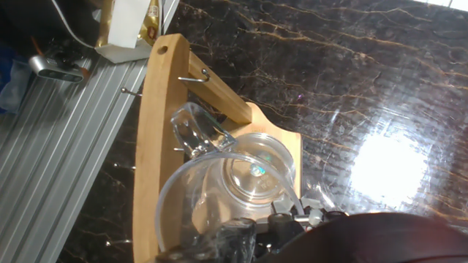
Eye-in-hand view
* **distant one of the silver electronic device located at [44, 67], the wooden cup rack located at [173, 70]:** the silver electronic device
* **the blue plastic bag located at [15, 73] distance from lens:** 56.7 centimetres
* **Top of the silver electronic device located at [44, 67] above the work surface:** 10.0 centimetres
